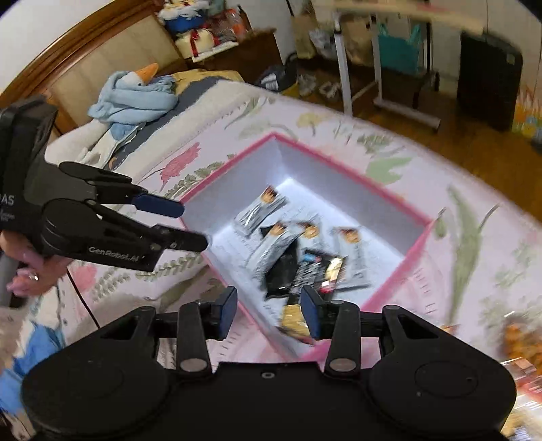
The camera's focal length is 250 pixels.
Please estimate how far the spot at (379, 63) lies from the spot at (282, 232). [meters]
1.162m.
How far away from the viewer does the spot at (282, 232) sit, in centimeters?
37.6cm.
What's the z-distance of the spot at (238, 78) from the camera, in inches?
40.1in.
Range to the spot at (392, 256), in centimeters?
33.2cm.
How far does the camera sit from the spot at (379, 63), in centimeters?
95.1cm.
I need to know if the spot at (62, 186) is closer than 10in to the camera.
Yes.
